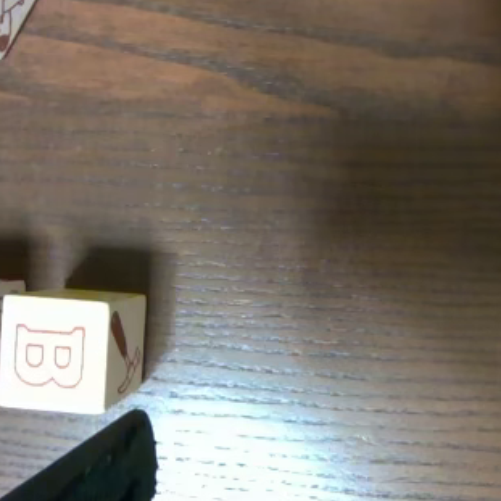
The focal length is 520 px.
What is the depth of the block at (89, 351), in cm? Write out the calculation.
Actual size ~ 3.8 cm
Opposite edges: (2, 348), (142, 354)
Apparent size = sqrt((142 - 2)**2 + (354 - 348)**2) = 140 px
Depth = focal length * actual size / apparent size = 520 * 3.8 / 140 = 14.1 cm
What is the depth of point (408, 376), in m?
0.165
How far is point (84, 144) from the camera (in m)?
0.168
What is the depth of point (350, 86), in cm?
16.5
